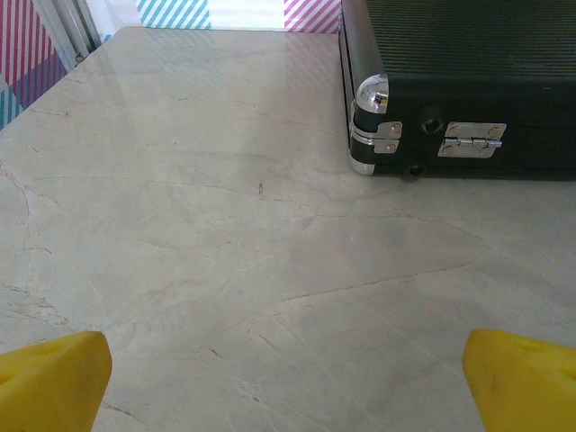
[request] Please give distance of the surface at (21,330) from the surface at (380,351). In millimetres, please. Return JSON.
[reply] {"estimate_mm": 168}
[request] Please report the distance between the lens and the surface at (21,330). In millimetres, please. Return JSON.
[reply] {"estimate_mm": 166}
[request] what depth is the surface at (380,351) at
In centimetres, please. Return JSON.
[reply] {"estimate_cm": 15.6}
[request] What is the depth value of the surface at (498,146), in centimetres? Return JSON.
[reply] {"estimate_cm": 20.1}
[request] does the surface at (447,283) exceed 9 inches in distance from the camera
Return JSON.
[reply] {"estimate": false}
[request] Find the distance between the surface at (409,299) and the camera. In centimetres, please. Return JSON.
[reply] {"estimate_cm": 17.3}
